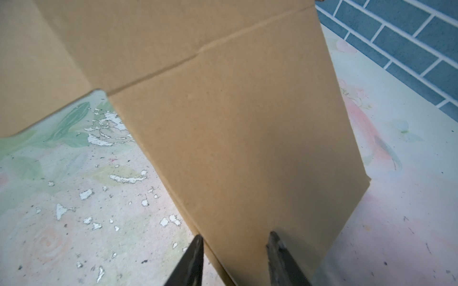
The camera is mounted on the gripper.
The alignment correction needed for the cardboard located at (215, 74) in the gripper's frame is 0.9 cm left and 8.2 cm up.
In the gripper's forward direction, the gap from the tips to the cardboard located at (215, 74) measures 3.0 cm.
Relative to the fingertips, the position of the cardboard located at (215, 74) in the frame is higher.
